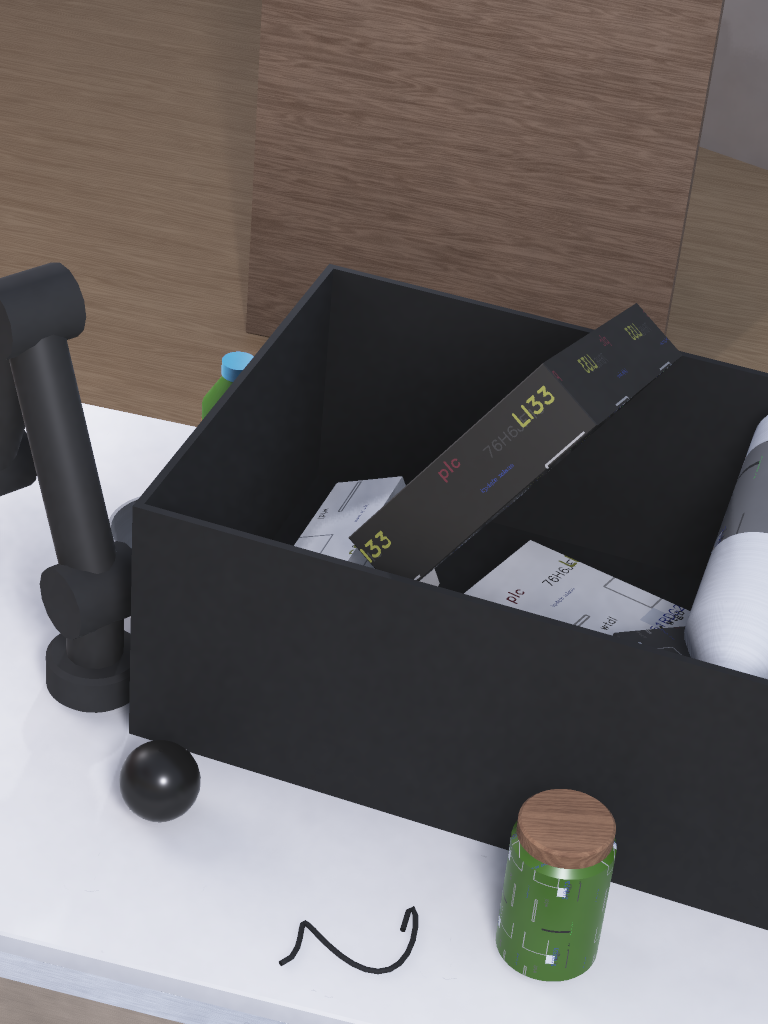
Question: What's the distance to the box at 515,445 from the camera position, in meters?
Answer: Close to 1.60 metres.

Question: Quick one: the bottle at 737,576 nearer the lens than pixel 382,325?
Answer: Yes

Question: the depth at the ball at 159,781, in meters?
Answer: It's roughly 1.65 metres from the lens.

